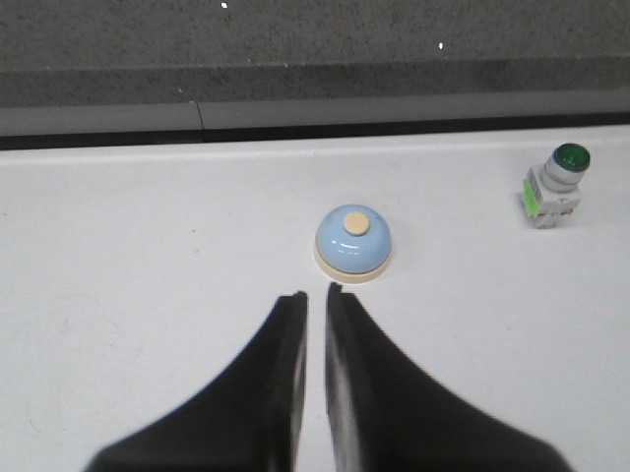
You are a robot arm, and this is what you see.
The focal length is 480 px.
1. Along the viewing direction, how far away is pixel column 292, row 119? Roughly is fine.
460 millimetres
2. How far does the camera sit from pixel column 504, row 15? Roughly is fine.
423 millimetres
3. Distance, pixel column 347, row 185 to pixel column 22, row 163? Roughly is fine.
301 millimetres
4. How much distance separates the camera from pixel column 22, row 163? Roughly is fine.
449 millimetres
